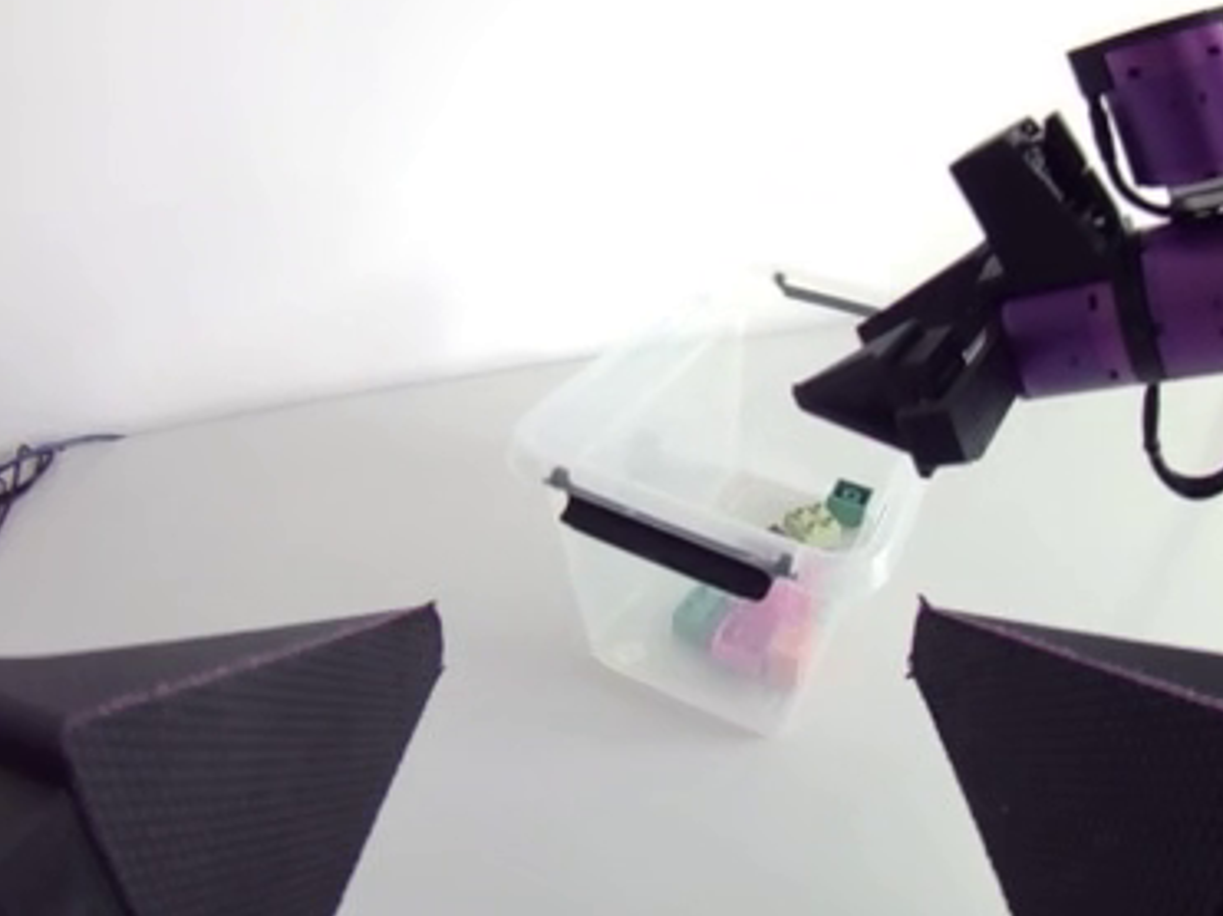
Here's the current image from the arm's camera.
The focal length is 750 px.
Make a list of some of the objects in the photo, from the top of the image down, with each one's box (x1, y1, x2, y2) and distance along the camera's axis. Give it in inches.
clear plastic bin: [514, 293, 923, 731]; 12.4 in
green block: [827, 481, 874, 530]; 21.9 in
green block: [672, 587, 732, 649]; 17.8 in

